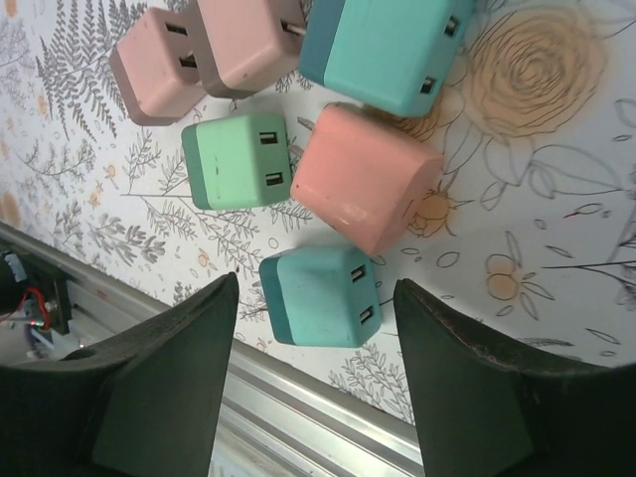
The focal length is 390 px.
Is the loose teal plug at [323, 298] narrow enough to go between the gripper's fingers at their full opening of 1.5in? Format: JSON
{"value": false}
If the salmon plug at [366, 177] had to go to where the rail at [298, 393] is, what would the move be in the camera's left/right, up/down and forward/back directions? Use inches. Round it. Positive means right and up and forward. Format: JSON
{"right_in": -1, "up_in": -4, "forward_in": 3}
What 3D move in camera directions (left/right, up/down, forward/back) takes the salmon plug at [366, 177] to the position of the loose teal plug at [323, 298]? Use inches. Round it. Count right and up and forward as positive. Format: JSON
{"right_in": -1, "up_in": -2, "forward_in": 1}
